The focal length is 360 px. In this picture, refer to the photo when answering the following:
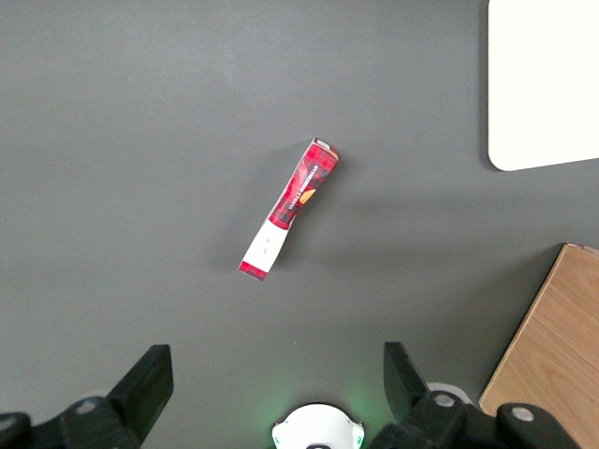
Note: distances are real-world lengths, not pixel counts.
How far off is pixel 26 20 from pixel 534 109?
75.4 centimetres

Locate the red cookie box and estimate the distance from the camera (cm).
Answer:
(288, 209), 51.3 cm

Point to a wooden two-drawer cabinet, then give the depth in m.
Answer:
(552, 347), 0.572 m

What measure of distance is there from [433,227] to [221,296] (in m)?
0.387

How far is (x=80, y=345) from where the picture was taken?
691 millimetres

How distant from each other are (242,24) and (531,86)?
43.1cm

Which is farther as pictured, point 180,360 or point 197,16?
point 180,360

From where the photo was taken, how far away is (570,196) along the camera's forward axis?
58.1 cm

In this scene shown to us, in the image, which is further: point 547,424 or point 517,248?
point 517,248

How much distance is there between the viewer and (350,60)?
53.0cm

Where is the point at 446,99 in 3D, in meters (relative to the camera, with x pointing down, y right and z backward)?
(-0.195, 0.217, -0.543)

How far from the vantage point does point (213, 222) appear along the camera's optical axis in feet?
1.997

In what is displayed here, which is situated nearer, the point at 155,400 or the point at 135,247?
the point at 155,400

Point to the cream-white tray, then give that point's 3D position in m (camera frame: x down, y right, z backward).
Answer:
(543, 84), at (-0.212, 0.354, -0.529)

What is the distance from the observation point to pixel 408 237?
60.9cm

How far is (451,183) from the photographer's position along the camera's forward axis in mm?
580

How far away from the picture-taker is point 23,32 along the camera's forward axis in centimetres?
52.7

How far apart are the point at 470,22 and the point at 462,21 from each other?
0.011m

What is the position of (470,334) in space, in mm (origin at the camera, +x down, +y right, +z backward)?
(193, 308, -662)

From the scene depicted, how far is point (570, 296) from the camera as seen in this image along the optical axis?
565 millimetres
